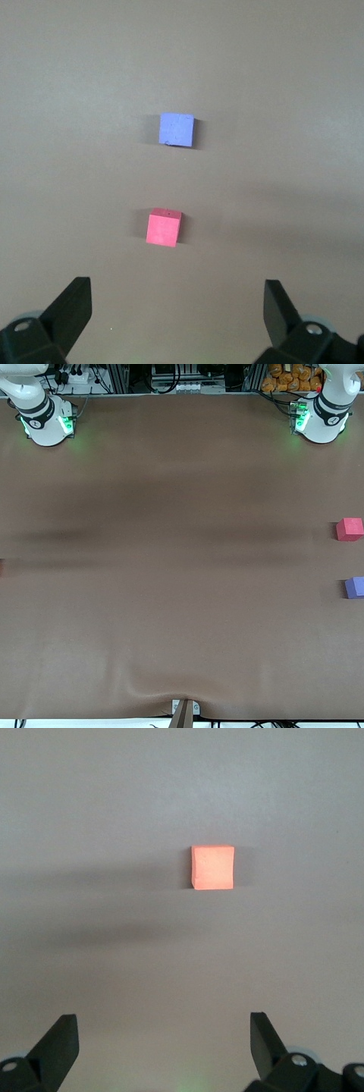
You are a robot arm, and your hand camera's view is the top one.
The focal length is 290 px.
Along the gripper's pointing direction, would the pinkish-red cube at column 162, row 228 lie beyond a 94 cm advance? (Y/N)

N

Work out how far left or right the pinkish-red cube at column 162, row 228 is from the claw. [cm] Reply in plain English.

Close to 6 cm to the left.

